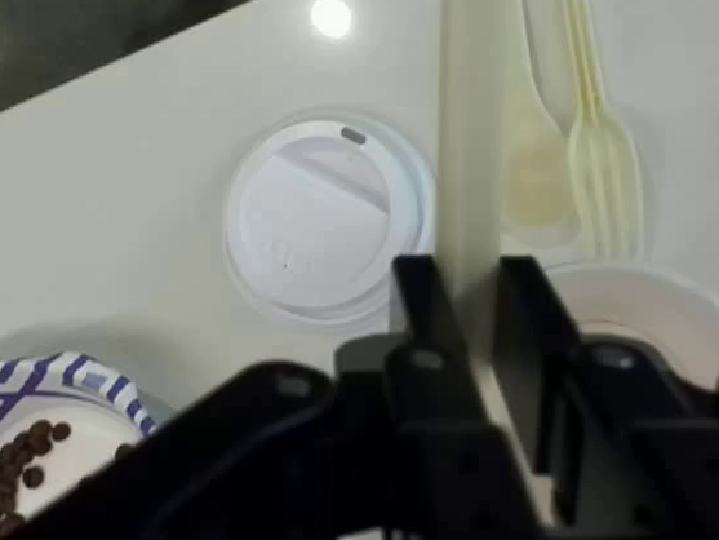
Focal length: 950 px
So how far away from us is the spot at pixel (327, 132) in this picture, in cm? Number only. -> 37.4
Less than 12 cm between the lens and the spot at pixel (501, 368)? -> No
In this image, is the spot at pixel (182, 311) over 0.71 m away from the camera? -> No
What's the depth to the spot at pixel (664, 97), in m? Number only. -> 0.361
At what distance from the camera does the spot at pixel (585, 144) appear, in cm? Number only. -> 35.8
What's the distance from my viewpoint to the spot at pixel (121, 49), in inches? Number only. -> 54.0
